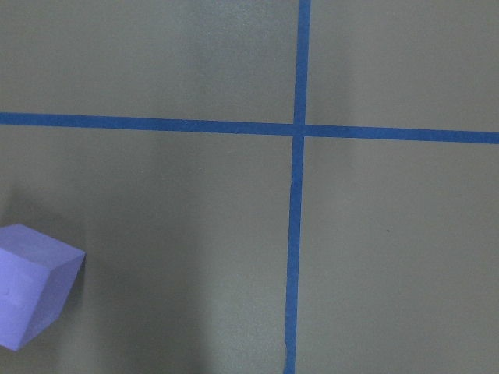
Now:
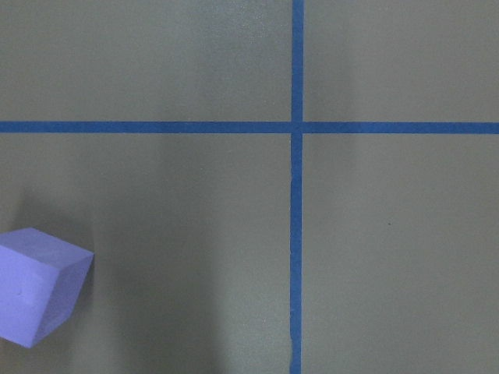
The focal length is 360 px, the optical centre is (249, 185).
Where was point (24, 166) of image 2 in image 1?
[14, 159]
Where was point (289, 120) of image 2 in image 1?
[291, 122]
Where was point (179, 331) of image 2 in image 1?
[171, 334]
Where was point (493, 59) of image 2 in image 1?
[496, 69]
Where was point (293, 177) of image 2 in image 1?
[293, 180]
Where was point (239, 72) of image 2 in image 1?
[242, 70]
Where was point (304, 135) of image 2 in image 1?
[306, 138]
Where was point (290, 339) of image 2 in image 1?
[284, 344]
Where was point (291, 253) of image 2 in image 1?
[289, 258]
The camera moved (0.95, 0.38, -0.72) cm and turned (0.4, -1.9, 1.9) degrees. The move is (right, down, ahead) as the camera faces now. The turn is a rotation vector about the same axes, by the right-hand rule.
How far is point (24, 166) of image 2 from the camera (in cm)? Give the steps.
Same point in image 1: (14, 159)
Lens distortion: small
Corrected for the turn = (14, 159) rotated by (-0.4, 1.9, -1.9) degrees = (30, 169)
Disparity in x = 30 - 24 = 6 px, too small to triangulate
Depth by eye ~ 31.4 cm
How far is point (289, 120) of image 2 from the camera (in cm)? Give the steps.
Same point in image 1: (291, 122)
Lens distortion: small
Corrected for the turn = (291, 122) rotated by (-0.4, 1.9, -1.9) degrees = (301, 123)
Disparity in x = 301 - 289 = 12 px
Pixels from centre = 301 - 249 = 52 px
Depth = (focal length * move right - pixels from centre * move ahead) / disparity = (360 * 0.95 - 52 * (-0.72)) / 12 = (342 - (-37.44)) / 12 = 379.44 / 12 = 31.6 cm
